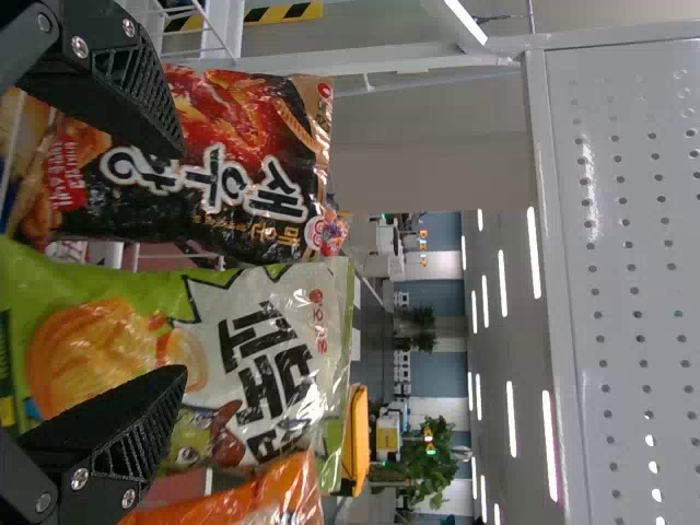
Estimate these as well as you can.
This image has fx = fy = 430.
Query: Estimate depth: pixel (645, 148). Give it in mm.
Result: roughly 307mm
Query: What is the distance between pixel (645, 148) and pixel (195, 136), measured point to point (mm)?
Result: roughly 317mm
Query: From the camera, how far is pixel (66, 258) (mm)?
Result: roughly 324mm
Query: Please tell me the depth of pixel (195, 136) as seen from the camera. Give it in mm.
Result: roughly 290mm
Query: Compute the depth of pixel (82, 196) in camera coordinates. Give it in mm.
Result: roughly 272mm
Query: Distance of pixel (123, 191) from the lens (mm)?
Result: roughly 277mm
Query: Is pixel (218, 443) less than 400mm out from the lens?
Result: yep
